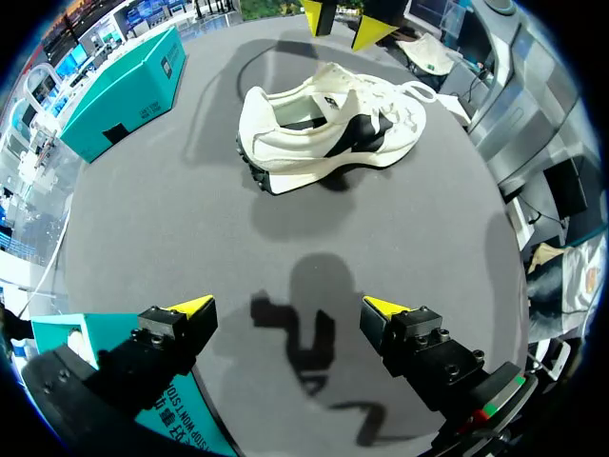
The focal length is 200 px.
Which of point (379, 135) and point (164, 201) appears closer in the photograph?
point (379, 135)

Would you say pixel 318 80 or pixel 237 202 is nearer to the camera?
pixel 318 80

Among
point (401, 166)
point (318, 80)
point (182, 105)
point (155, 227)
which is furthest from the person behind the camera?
point (182, 105)

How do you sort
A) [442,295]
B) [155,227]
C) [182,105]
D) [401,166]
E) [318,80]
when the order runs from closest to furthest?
1. [318,80]
2. [442,295]
3. [155,227]
4. [401,166]
5. [182,105]

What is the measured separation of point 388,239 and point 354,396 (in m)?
0.21

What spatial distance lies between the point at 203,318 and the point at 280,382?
168mm

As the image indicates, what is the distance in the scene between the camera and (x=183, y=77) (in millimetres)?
362

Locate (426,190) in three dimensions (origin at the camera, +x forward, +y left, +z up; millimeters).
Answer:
(253, -191, 55)

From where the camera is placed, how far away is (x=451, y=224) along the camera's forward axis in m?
0.24

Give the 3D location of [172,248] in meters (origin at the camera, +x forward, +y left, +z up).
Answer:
(0.231, 0.168, -0.028)

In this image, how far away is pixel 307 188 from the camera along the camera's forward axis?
0.25 meters

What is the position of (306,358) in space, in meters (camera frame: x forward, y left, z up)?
(0.193, -0.009, -0.147)

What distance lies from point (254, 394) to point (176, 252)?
0.21 m

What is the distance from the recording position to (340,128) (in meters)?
0.18

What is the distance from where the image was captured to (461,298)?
0.21 metres

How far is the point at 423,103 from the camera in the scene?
0.32m

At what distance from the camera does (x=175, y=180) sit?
0.857 ft

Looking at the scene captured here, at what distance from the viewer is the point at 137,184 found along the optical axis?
0.861 feet

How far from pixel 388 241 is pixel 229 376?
25.8cm

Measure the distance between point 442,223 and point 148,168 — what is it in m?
0.48

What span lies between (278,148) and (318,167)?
0.212ft

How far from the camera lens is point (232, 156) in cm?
27.0

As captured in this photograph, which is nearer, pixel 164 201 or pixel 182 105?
pixel 164 201
